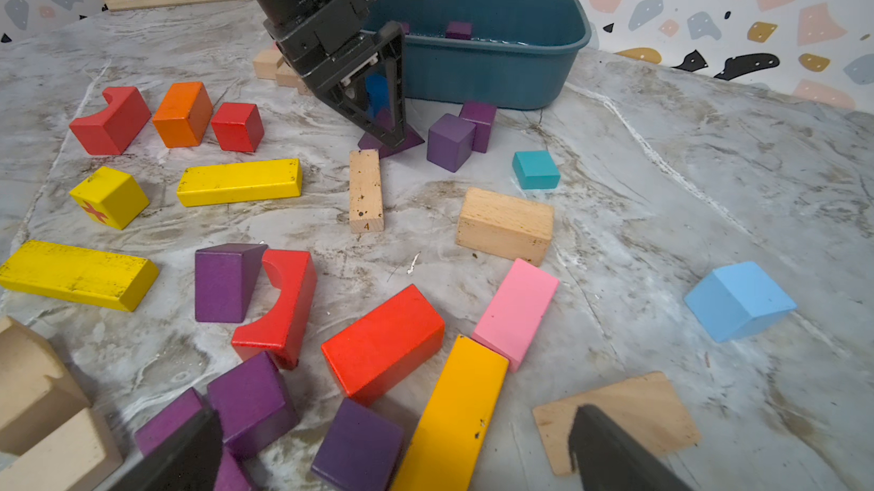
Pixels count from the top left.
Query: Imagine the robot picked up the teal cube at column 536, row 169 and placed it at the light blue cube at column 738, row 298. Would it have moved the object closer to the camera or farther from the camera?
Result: Closer
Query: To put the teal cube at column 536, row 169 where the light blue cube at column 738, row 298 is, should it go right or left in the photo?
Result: Right
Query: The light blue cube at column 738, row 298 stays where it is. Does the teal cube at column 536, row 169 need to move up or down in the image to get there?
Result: Down
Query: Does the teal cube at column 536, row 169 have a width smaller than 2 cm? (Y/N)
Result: N
